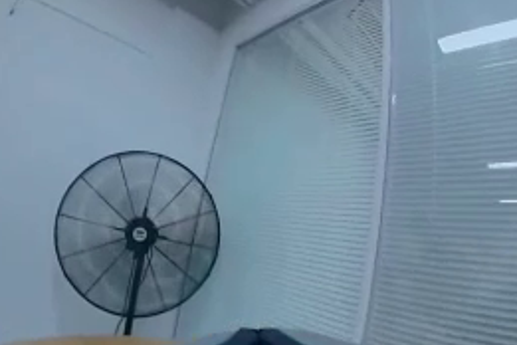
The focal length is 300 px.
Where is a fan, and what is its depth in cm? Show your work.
Pixel: (139, 223)
Opposite edges: (79, 175), (195, 292)
Span in the image = √((195 − 79)² + (292 − 175)²) = 165 px
True span ≈ 77.3 cm
Depth = focal length × true span / span in the image = 300 × 77.3 / 165 = 140.5 cm
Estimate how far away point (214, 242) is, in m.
1.422
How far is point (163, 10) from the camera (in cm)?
193.2
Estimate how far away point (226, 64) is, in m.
2.018
